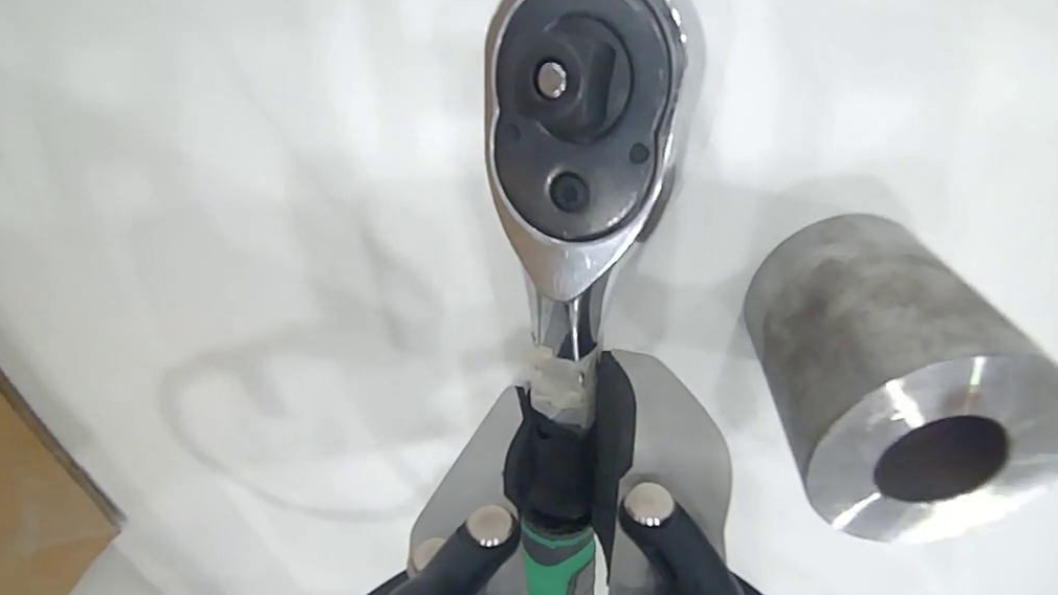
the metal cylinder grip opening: 3.7cm
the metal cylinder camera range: 6.6cm
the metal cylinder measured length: 6.0cm
